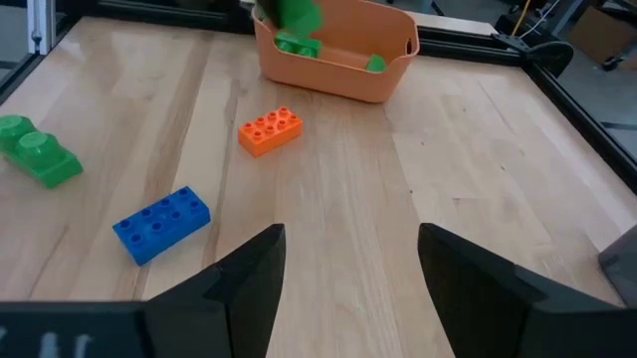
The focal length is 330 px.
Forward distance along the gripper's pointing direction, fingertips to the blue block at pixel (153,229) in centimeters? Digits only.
11.8
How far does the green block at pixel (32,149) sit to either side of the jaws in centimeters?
23.9 left
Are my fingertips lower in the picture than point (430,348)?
no
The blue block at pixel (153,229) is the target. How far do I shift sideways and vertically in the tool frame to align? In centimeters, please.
13.7 left and 6.3 down
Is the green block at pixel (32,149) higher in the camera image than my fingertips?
yes
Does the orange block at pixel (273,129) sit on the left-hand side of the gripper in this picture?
yes
